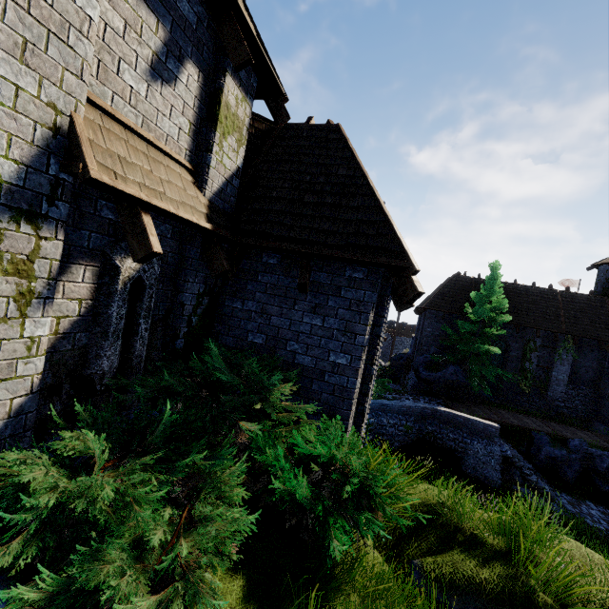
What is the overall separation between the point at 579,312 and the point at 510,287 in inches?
180

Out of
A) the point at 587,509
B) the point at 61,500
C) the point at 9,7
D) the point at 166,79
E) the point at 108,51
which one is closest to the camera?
the point at 61,500

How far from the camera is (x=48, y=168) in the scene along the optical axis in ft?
8.84

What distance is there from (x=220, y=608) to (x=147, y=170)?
419cm

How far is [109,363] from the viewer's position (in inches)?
149

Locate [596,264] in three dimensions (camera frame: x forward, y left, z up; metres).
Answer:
(24.28, -23.26, 3.22)

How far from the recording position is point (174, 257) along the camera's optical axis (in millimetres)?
4695

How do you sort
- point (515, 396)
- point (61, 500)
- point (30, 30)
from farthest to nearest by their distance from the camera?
point (515, 396)
point (30, 30)
point (61, 500)

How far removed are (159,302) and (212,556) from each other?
337cm

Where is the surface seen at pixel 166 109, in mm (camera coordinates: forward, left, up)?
(4023, 1829, 2571)

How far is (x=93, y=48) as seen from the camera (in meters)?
2.89

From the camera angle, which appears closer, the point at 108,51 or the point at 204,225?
the point at 108,51

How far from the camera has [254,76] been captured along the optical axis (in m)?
5.44

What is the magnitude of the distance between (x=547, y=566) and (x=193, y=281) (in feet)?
20.7

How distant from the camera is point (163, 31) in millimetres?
3764

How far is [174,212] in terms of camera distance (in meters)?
3.71

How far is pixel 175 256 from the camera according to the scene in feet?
15.5

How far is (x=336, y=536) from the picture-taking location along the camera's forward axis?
2.91 m

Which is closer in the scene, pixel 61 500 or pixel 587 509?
pixel 61 500

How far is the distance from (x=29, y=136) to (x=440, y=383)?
2244 cm

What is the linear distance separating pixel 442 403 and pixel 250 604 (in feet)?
63.7

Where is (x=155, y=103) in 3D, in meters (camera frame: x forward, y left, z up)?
(3.86, 1.89, 2.55)

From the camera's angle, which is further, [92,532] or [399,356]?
[399,356]
